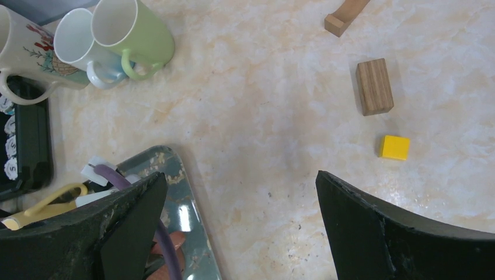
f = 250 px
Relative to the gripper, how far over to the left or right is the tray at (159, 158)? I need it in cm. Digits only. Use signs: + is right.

-13.8

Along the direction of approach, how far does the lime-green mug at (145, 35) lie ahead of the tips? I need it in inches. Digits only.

10.1

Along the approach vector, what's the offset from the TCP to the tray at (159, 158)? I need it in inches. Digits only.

6.3

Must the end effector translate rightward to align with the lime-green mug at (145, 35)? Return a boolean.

False

